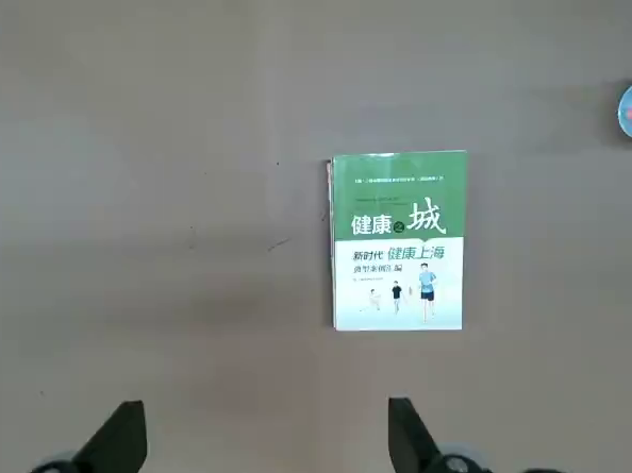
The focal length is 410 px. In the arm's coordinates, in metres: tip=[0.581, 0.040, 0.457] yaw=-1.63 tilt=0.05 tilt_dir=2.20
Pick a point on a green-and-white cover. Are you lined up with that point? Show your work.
Green-and-white cover: at (396, 204)
Where the gripper would land: (299, 249)
Gap right in the picture ≈ 0.128 m
Gap up in the picture ≈ 0.065 m
Picture right, in the arm's axes = (cos(yaw), sin(yaw)) = (cos(-1.63), sin(-1.63)) = (-0.059, -0.998)
Picture up, in the arm's axes = (-sin(yaw), cos(yaw)) = (0.998, -0.059)
Move = gap right * picture right + gap up * picture up = 0.128 * (-0.059, -0.998) + 0.065 * (0.998, -0.059) = (0.057, -0.132) m
Target = tip + move = (0.581, 0.040) + (0.057, -0.132) = (0.638, -0.092) m
Length of the move = sqrt(0.057^2 + (-0.132)^2) = 0.144 m
Lined up (within 0.02 m)? 0.144 >= 0.02, so no
